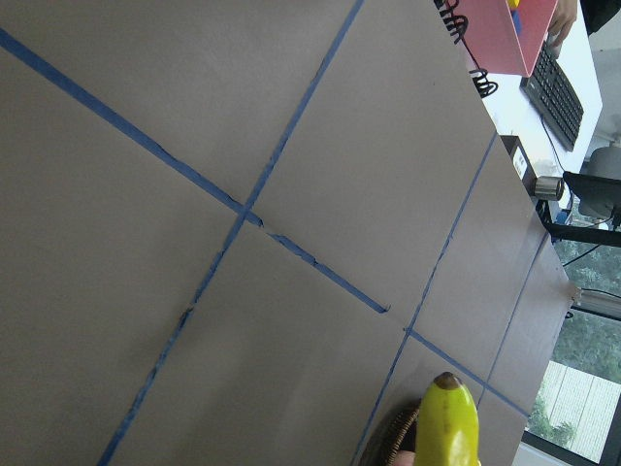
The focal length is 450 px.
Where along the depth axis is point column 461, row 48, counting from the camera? I'd estimate 831 mm.
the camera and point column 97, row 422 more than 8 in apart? yes
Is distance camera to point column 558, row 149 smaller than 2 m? yes
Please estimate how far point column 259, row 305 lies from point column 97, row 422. Straight line: 186 mm.
